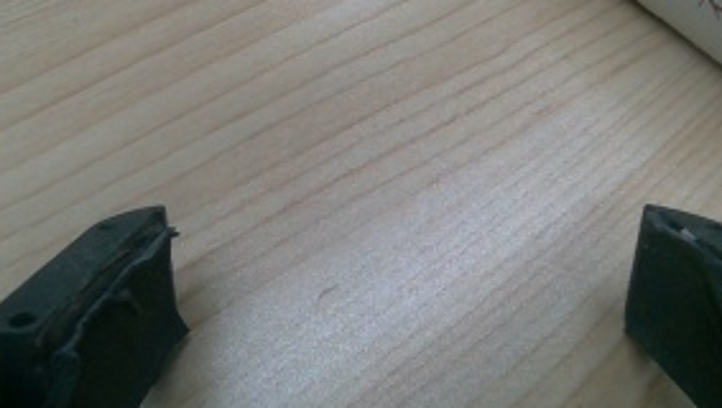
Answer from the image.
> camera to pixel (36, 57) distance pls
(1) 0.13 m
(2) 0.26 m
1
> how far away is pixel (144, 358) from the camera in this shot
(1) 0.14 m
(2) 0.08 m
2
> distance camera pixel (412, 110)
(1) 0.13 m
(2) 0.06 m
1
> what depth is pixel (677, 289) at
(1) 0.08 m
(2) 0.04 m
1
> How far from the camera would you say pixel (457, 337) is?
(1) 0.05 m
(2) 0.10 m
2
